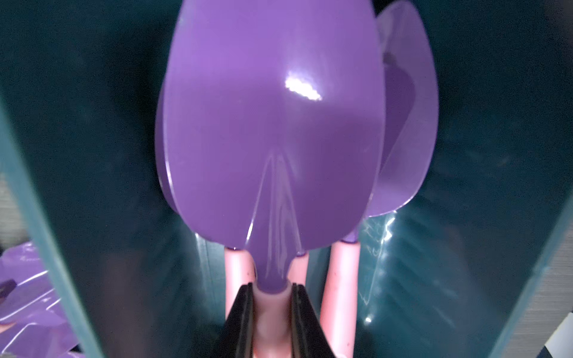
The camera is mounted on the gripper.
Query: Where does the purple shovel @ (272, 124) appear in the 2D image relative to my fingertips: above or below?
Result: above
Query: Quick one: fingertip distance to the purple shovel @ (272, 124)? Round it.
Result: approx 7 centimetres
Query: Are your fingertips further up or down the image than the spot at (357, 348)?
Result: up
